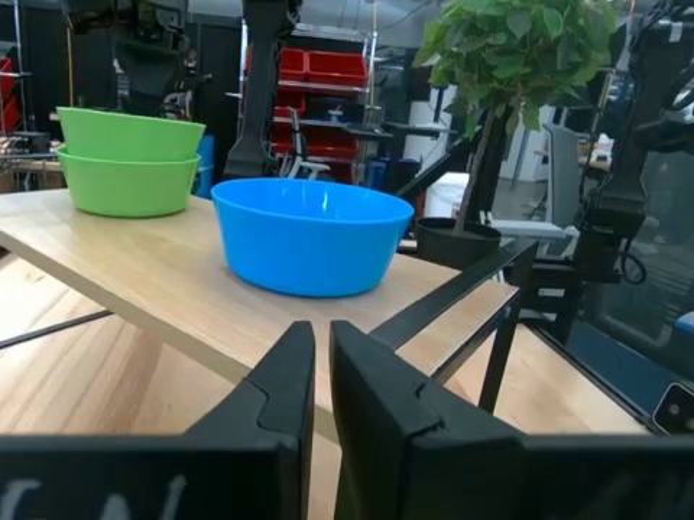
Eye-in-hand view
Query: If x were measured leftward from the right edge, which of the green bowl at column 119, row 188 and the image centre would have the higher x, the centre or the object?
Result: the object
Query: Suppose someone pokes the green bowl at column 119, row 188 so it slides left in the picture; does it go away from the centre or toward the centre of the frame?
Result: away from the centre
